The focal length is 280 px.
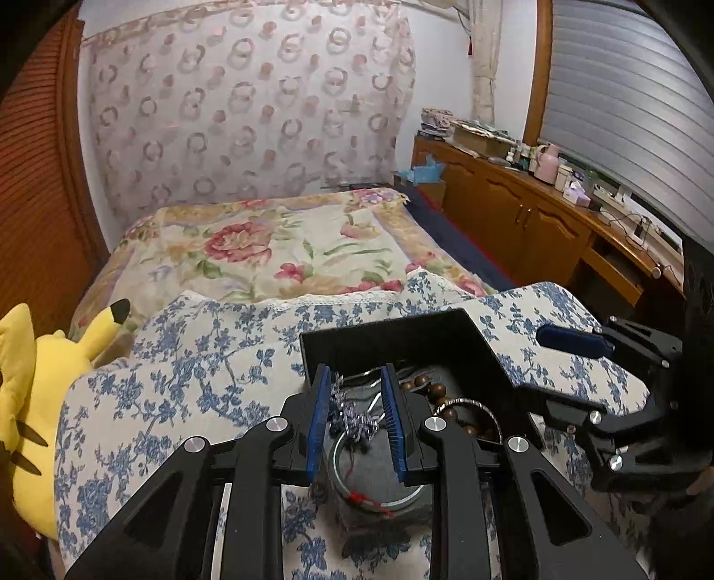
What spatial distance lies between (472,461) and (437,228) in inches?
43.65

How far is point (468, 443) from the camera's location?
0.068 metres

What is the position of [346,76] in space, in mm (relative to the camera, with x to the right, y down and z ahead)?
(-65, -1530, 1385)

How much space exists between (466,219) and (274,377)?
1703 mm

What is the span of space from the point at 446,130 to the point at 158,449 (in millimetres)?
2148

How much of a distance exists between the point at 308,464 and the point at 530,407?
0.387ft

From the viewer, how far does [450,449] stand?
6.7 cm

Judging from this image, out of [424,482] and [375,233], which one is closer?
[424,482]

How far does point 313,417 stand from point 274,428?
1.4 cm

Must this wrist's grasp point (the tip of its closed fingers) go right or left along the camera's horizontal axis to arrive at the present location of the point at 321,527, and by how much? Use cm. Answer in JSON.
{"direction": "left", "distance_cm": 2.2}

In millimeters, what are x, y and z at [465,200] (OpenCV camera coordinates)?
(695, -658, 1577)

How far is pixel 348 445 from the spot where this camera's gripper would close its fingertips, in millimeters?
79

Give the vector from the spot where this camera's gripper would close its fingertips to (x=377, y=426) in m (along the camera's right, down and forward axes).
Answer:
(0.014, 0.046, 0.038)

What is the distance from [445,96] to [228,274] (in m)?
2.119

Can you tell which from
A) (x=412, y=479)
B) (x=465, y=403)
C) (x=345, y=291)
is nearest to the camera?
(x=412, y=479)

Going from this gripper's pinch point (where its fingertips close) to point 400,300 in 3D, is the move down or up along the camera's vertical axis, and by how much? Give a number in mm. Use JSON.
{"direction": "up", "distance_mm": 42}

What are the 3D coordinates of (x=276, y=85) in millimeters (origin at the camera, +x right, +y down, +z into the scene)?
(-516, -1403, 1295)

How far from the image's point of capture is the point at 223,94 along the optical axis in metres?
1.202

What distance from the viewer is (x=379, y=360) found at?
21.3cm

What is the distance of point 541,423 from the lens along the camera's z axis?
18.8 cm

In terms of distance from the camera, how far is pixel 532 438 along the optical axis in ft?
0.432

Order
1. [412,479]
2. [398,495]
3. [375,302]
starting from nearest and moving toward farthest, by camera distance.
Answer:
[412,479], [398,495], [375,302]

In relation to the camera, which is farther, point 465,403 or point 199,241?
point 199,241

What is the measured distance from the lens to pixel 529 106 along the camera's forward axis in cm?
121.1

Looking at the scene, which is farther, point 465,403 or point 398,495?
point 465,403

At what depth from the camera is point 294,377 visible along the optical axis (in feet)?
0.710

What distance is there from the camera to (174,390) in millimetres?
191
